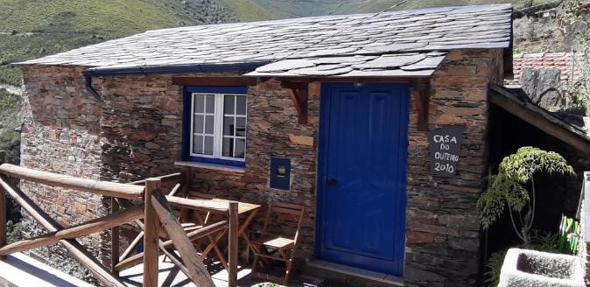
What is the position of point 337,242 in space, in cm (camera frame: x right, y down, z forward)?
(54, 129, 638)

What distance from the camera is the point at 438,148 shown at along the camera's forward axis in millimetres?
5639

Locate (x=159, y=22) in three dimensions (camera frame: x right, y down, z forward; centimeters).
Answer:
(-1331, -1192, 4548)

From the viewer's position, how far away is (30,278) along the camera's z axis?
12.6ft

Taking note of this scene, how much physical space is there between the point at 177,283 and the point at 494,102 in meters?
4.34

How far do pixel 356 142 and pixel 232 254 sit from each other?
8.50ft

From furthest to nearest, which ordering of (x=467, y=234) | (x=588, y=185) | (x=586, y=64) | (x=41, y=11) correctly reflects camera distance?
(x=41, y=11)
(x=586, y=64)
(x=467, y=234)
(x=588, y=185)

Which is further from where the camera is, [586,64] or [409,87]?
[586,64]

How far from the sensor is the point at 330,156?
6.31 metres

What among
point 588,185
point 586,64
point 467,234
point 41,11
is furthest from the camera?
point 41,11

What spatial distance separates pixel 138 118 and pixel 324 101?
3311 mm

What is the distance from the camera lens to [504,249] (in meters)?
5.95

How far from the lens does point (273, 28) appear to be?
364 inches

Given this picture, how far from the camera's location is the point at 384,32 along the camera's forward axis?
701 cm

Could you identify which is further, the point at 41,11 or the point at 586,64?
the point at 41,11

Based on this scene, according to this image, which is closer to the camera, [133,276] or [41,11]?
[133,276]

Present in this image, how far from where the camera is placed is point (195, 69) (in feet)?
22.7

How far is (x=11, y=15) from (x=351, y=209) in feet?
149

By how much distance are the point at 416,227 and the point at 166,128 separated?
13.5 feet

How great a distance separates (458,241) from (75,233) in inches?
162

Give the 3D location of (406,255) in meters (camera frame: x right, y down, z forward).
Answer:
(1.31, 1.32, 5.87)

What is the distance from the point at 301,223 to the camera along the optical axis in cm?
634

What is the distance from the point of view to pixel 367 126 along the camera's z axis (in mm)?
6087
